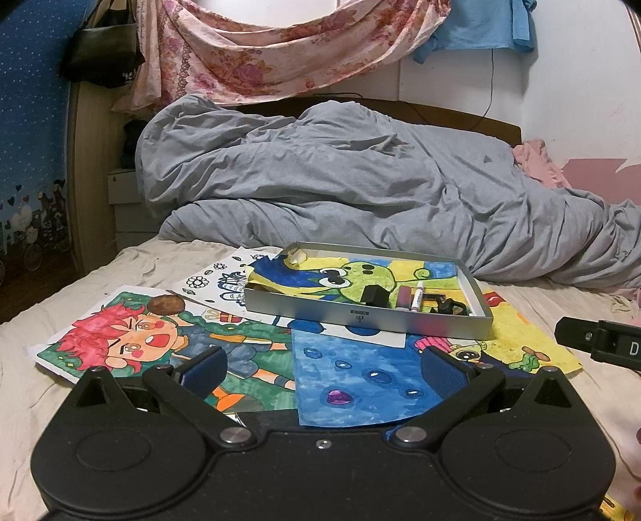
Need the camera-distance difference: point (73, 237) minus point (417, 182). No need to be exact. Tell me briefly.
The gap is 0.18 m.
How much distance separates the camera from the grey duvet @ (361, 192)? No need to be exact. Tell me briefly.
I'd say 0.65 m.
Is point (372, 352) nearer to the camera than the white marker @ (418, 295), or the other way round? Tell me briefly.
It's point (372, 352).
What's the distance to the small black block @ (373, 297) from the camera position? No need to be exact. Tell me briefly.
I'd estimate 0.42 m.
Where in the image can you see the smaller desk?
There isn't a smaller desk in this view.
Point to a shallow silver metal tray.
(361, 317)
